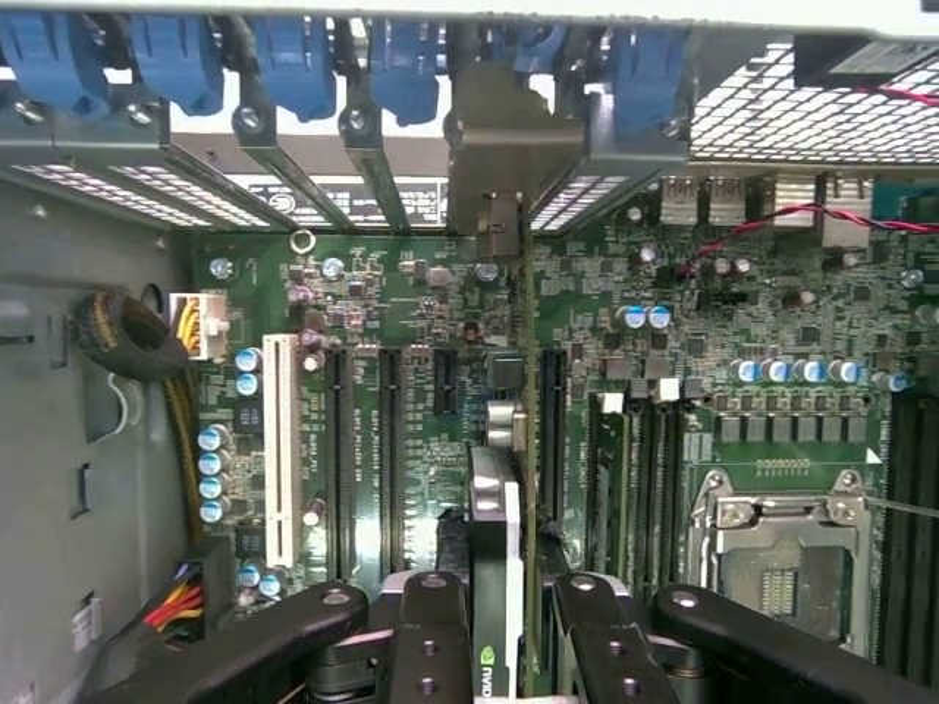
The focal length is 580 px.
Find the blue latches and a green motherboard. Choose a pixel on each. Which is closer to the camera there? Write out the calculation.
Blue latches: at (292, 66), depth ≈ 9.7 cm
Green motherboard: at (380, 294), depth ≈ 22.1 cm
Depths: 9.7 < 22.1
Answer: blue latches
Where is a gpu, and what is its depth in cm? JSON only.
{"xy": [496, 536], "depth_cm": 13.5}
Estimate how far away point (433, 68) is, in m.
0.100
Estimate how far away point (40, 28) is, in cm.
9.1
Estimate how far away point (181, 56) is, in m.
0.095
